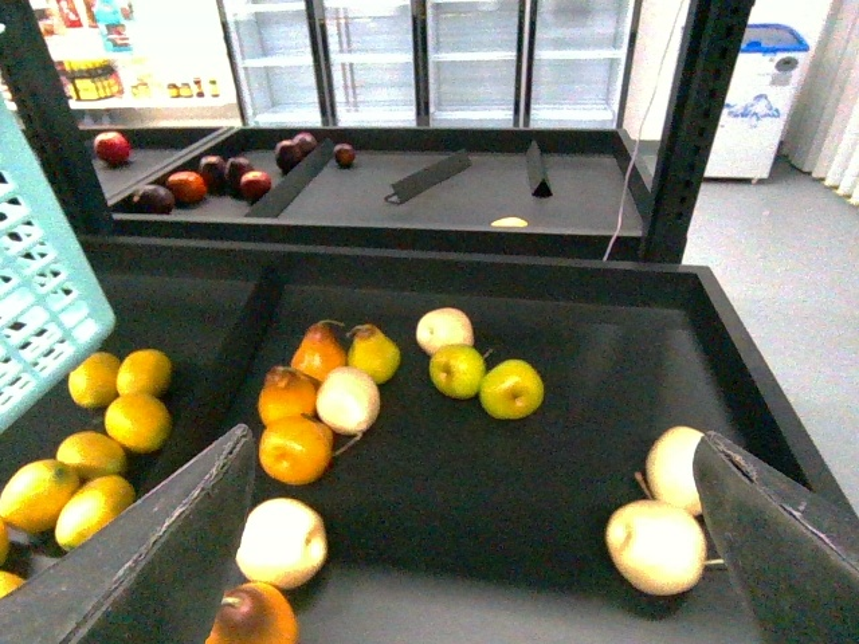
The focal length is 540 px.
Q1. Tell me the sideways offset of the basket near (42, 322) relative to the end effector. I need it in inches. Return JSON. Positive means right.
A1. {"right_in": -11}

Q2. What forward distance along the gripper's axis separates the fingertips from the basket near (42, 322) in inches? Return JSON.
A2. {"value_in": 10}

